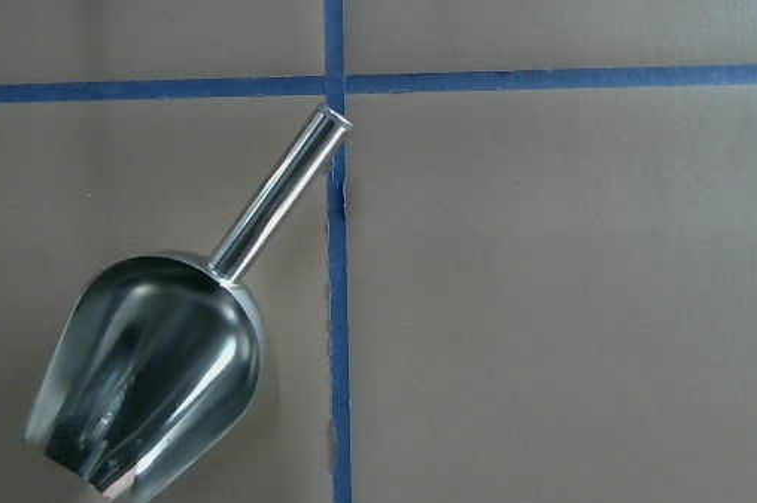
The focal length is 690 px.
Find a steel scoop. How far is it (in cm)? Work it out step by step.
Position in the image: (154, 368)
Edges: (115, 263), (262, 326)
Span in pixels = √((262 - 115)² + (326 - 263)²) = 160 px
Real span ≈ 7.6 cm
Depth = focal length · real span / span in pixels = 690 · 7.6 / 160 = 32.8 cm
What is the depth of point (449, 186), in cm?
36.7
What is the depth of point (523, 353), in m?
0.366
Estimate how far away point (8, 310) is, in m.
0.375
